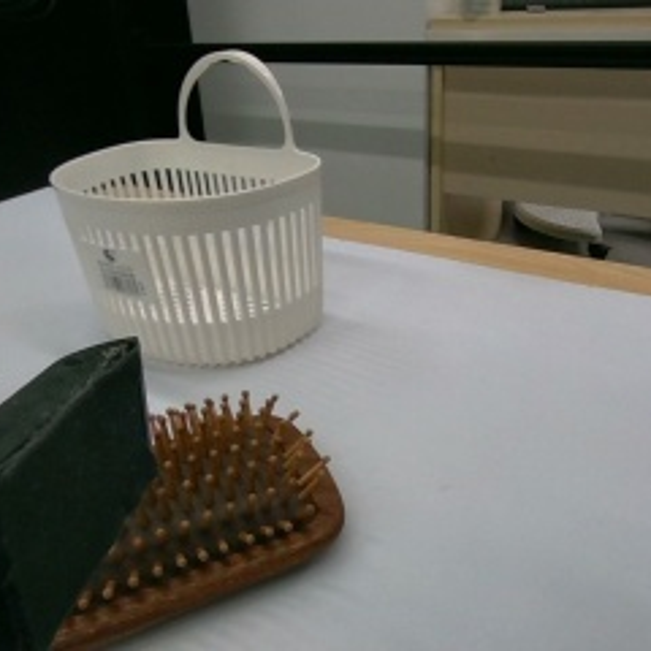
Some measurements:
Operator: Measured from the camera's view, what's the offset of the brown wooden hairbrush seen at (237, 519) from the small white slotted basket seen at (191, 215) in left/right, up/down and forward/back?
Robot: 0.037 m to the right; 0.121 m down; 0.076 m back
Operator: Is the small white slotted basket seen at (191, 215) thinner than 0.07 m in width? (yes/no)
Robot: no
